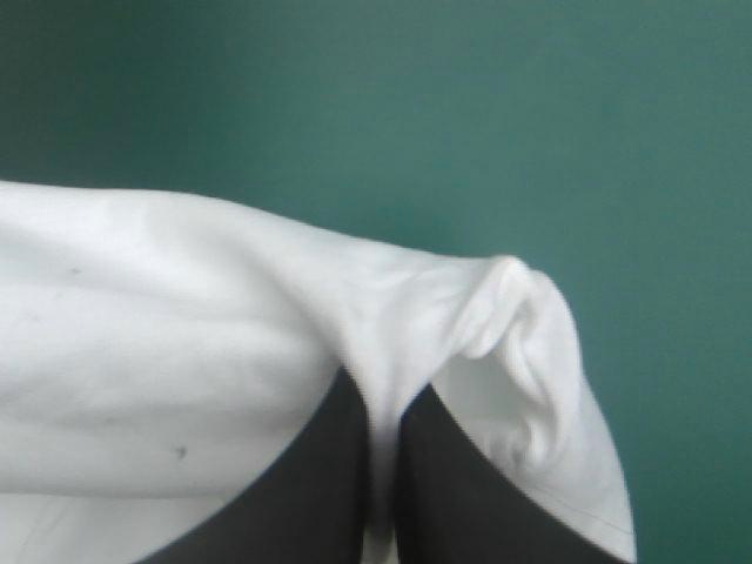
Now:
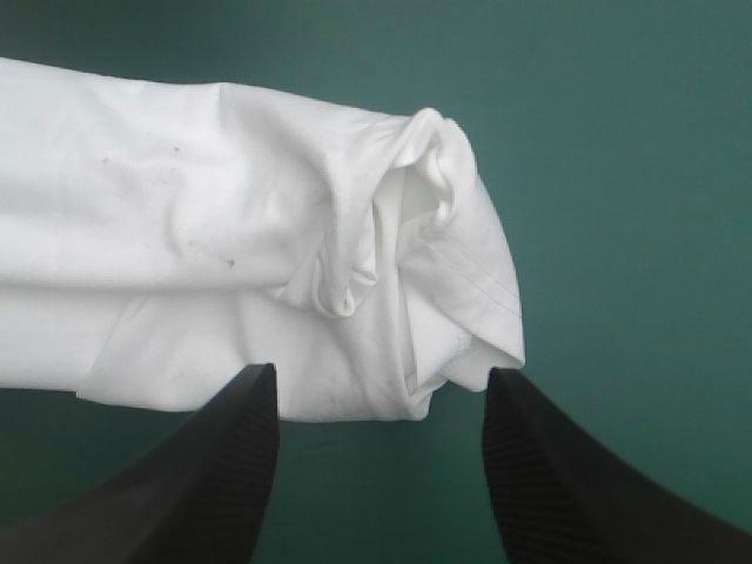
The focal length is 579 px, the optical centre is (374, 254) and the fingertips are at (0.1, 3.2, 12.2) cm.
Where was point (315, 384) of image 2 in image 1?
out of view
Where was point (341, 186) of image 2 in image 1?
[372, 383]
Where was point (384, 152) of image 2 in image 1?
[444, 331]
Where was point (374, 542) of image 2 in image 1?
out of view
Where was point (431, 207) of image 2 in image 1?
[506, 415]
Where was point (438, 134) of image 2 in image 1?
[528, 303]
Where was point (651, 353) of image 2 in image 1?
out of view
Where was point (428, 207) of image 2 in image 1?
[497, 410]
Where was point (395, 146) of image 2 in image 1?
[461, 323]
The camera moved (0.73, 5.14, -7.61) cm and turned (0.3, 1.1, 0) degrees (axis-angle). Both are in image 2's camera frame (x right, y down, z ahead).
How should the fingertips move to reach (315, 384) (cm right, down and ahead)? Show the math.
Match in image 1: out of view, so can't triangulate
Depth by eye ≈ 24.8 cm
Right of the camera = (x − centre x) × depth / focal length = (315 − 374) × 24.8 / 579 = -2.5 cm
Down from the camera = (y − centre y) × depth / focal length = (384 − 254) × 24.8 / 579 = 5.6 cm
From the fingertips = (right, down, depth) − fingertips = (-2.5, 5.6, 24.8) − (0.1, 3.2, 12.2) = (-2.6, 2.4, 12.6) cm
Is that point where the fingertips would close? no
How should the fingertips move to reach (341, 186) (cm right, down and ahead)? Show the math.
Match in image 1: (372, 383)
Lens distortion: small
Without the rotation = (372, 383) rotated by (-0.3, -1.1, 0) degrees = (361, 386)
Parallax in y = 386 − 186 = 200 px
Pixels from centre = 386 − 254 = 132 px
Depth = (focal length × move down − pixels from centre × move ahead) / parallax = (579 × 5.14 − 132 × (-7.61)) / 200 = (2976.06 − (-1004.52)) / 200 = 3980.58 / 200 = 19.9 cm
Right of the camera = (x − centre x) × depth / focal length = (341 − 374) × 19.9 / 579 = -1.1 cm
Down from the camera = (y − centre y) × depth / focal length = (186 − 254) × 19.9 / 579 = -2.3 cm
From the fingertips = (right, down, depth) − fingertips = (-1.1, -2.3, 19.9) − (0.1, 3.2, 12.2) = (-1.2, -5.5, 7.7) cm
Is that point where the fingertips would close? no
